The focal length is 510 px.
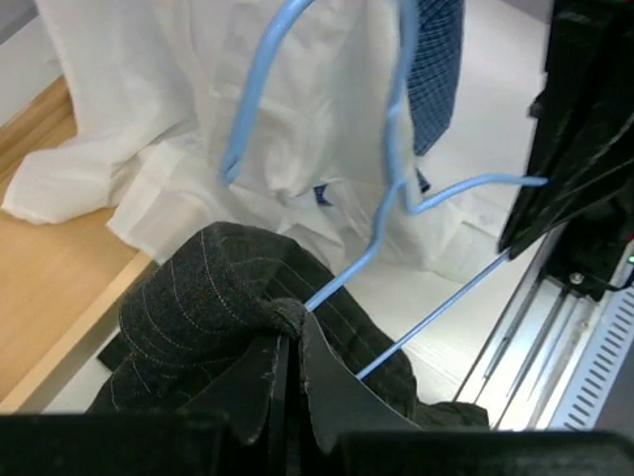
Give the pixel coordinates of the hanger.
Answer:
(392, 143)

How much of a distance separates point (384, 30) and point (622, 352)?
0.467 meters

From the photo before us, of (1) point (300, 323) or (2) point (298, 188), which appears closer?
(1) point (300, 323)

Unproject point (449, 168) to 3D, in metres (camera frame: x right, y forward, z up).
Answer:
(0.160, 0.637, 0.085)

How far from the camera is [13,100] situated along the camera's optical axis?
61.8cm

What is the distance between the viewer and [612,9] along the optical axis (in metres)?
0.229

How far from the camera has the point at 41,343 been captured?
0.496 meters

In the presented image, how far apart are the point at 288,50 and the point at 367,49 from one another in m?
0.051

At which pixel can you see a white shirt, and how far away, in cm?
(209, 45), 33.9 cm

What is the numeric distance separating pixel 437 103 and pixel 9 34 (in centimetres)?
56.4

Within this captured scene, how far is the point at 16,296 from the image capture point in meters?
0.512

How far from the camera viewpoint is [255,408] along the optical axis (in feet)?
0.260

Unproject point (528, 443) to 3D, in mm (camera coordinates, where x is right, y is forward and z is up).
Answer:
(14, 33, -13)

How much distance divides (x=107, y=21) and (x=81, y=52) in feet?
0.155

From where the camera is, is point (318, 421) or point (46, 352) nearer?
point (318, 421)

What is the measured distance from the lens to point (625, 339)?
0.565 m

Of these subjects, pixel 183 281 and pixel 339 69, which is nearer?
pixel 183 281

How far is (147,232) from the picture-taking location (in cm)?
51.8

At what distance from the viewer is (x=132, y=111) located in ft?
1.806
